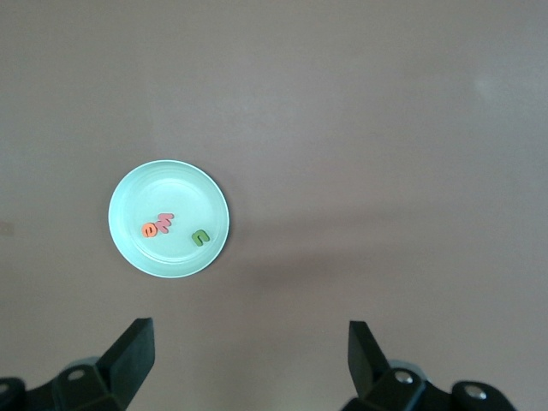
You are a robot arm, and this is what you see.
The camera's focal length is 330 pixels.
How far does pixel (122, 238) lie from the point of view of this shot? A rough figure will do.
approx. 56 cm
Has pixel (56, 266) got more than 40 cm of space between it and the camera?
yes
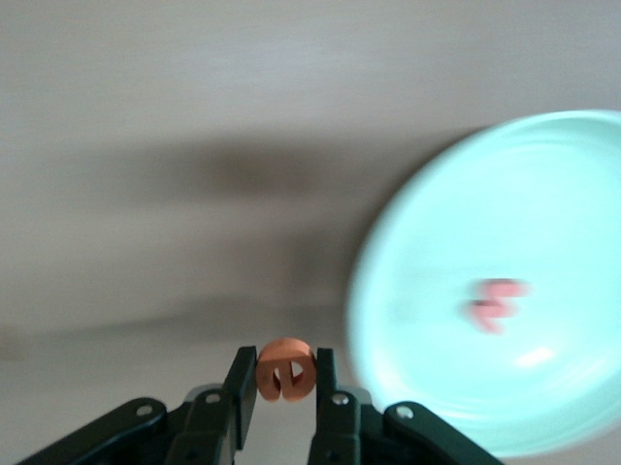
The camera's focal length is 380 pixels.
How far does pixel (576, 295) lie from the point of view of this shot? A rough figure will do.
approx. 22 cm
Has pixel (278, 344) got more than 10 cm of space between it and the camera?
yes
